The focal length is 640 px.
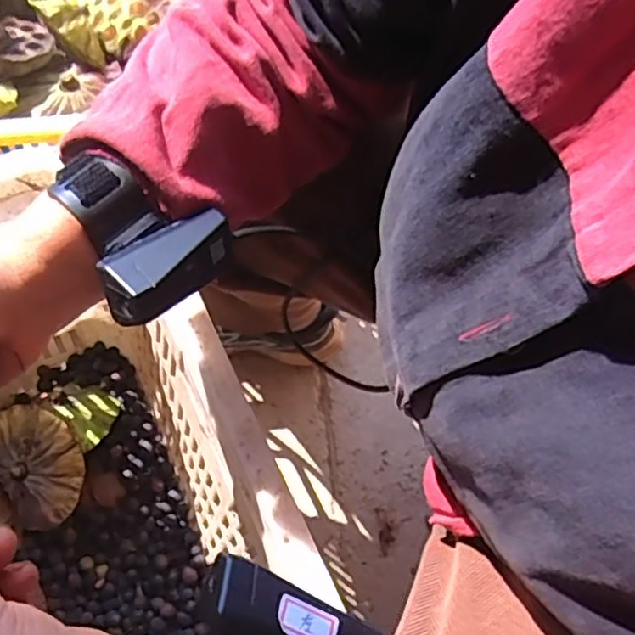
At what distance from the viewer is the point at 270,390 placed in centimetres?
82.1

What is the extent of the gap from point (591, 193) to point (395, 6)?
0.414 ft

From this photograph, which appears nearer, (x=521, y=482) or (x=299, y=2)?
(x=521, y=482)

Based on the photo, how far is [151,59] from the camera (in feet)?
1.105

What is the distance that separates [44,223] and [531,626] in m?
0.318

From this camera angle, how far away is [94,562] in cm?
66.4

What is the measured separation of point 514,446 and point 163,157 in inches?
7.89

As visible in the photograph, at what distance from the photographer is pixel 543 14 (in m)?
0.225

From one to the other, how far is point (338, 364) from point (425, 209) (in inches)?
23.13

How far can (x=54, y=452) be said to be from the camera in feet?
2.049

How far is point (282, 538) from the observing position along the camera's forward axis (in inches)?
15.33

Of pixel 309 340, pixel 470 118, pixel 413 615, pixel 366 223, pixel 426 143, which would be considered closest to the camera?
pixel 470 118

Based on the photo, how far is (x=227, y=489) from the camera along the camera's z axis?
18.47 inches

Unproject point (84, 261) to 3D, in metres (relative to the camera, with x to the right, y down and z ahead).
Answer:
(-0.115, -0.028, 0.302)

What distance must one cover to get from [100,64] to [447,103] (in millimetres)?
569

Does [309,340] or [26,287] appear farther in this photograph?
[309,340]

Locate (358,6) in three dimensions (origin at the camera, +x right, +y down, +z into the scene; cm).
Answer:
(1.5, -13.7, 30.8)

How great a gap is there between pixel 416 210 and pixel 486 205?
32mm

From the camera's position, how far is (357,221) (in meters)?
0.425

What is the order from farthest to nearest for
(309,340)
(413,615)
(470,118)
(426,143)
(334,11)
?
(309,340)
(413,615)
(334,11)
(426,143)
(470,118)

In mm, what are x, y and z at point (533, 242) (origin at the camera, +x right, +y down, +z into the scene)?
(76, -26, 263)

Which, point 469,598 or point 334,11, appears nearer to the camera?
point 334,11

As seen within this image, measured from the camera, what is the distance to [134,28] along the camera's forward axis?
740 mm
